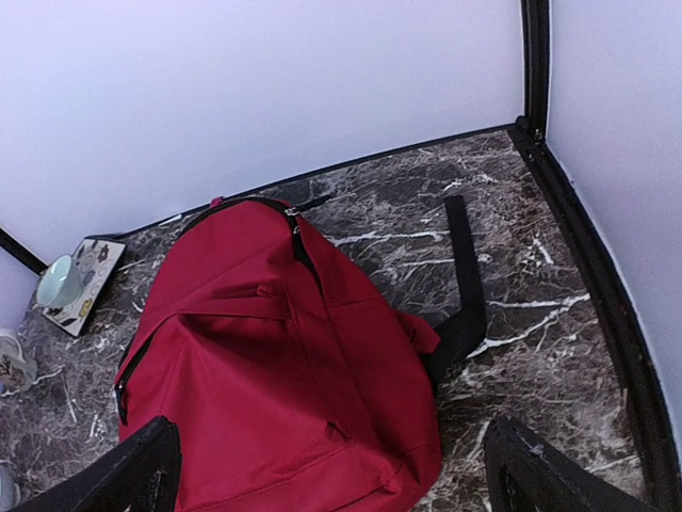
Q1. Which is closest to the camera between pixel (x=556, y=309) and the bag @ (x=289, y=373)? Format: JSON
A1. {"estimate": "bag @ (x=289, y=373)"}

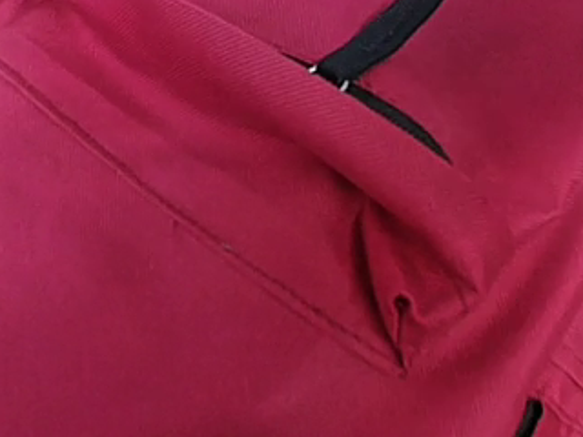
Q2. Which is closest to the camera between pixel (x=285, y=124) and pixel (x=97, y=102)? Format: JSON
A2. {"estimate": "pixel (x=285, y=124)"}

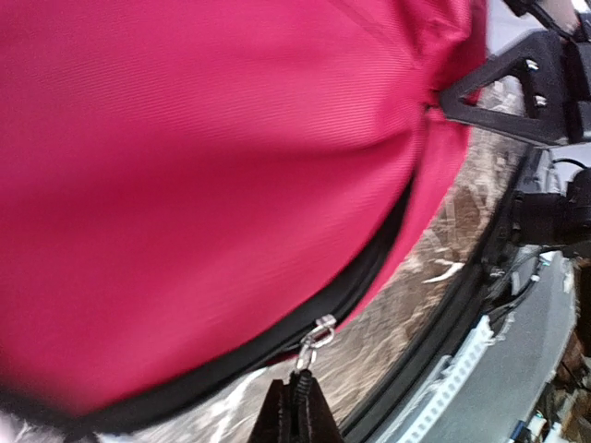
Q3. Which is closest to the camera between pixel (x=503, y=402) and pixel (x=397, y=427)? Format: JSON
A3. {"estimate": "pixel (x=397, y=427)"}

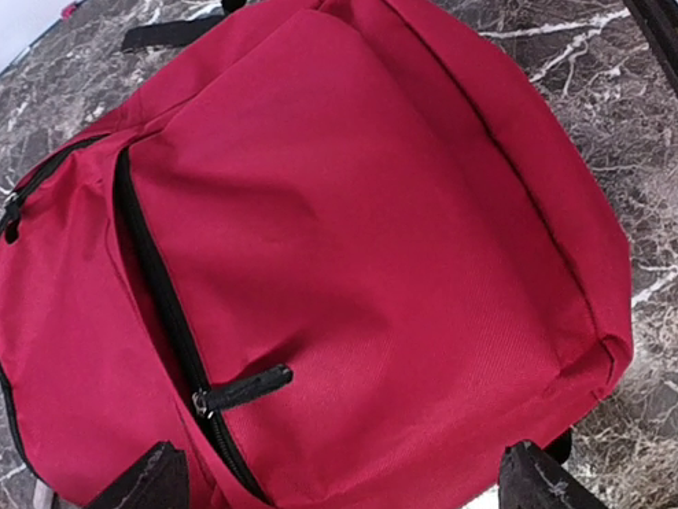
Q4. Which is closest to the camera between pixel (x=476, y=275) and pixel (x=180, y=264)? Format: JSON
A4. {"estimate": "pixel (x=476, y=275)"}

